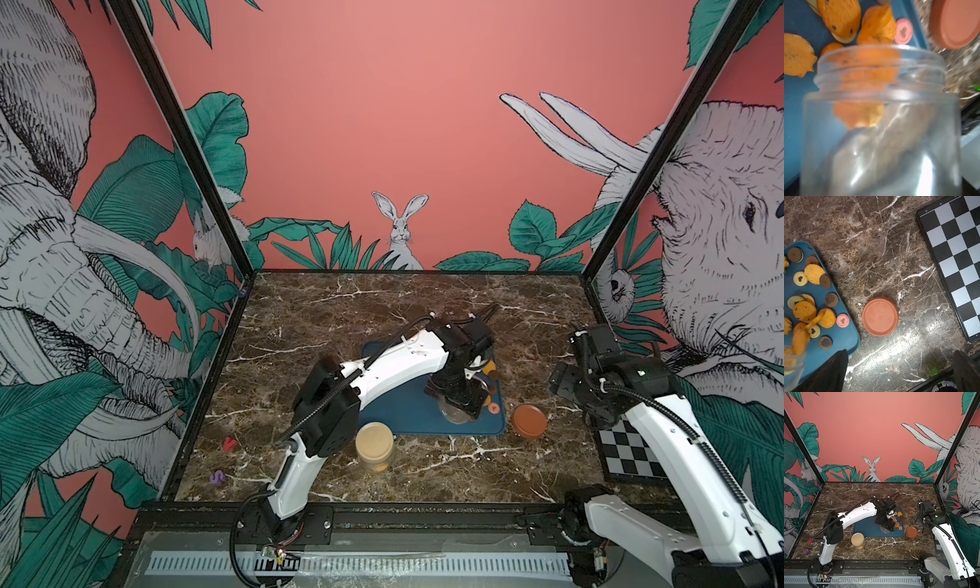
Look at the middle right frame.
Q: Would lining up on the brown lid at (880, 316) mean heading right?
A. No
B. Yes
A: A
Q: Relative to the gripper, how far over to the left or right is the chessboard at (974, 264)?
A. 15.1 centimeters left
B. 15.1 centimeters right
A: B
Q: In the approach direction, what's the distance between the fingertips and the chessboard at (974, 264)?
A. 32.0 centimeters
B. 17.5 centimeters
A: B
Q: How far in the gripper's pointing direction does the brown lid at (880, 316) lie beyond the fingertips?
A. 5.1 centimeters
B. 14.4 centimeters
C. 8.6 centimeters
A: B
